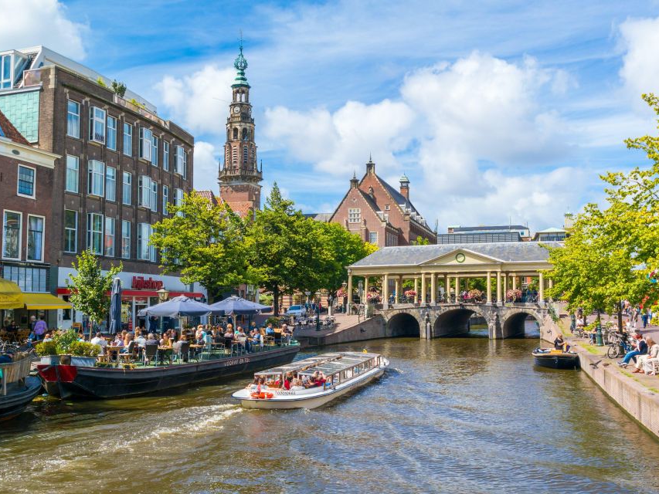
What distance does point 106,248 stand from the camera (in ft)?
145

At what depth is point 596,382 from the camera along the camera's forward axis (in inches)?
1231

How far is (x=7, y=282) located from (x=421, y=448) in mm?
24470

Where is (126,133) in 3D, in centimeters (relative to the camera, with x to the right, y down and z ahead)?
(-1434, -799, 4654)

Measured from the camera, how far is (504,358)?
4590 cm

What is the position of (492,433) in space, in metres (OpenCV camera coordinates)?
(5.35, 6.12, 21.62)

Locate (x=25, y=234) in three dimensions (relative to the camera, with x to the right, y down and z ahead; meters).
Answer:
(-17.12, -0.72, 37.10)

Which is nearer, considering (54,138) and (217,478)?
(217,478)

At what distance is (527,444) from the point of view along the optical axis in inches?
793

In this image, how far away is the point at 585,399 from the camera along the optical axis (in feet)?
90.8

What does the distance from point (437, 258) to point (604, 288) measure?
4263 centimetres

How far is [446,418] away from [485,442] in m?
3.66

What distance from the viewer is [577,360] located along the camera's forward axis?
37679mm

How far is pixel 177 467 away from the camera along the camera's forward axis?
17.0 m

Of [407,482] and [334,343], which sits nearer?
[407,482]

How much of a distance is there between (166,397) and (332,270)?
124 feet

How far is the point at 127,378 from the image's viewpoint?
26.2 m

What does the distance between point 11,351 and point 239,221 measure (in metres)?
29.3

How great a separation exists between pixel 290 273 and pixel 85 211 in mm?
20255

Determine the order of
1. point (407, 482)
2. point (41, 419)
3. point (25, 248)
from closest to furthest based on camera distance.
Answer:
point (407, 482)
point (41, 419)
point (25, 248)

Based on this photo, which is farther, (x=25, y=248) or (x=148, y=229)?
(x=148, y=229)

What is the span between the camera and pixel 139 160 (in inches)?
1883

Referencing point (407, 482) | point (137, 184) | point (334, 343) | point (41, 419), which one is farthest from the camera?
point (334, 343)
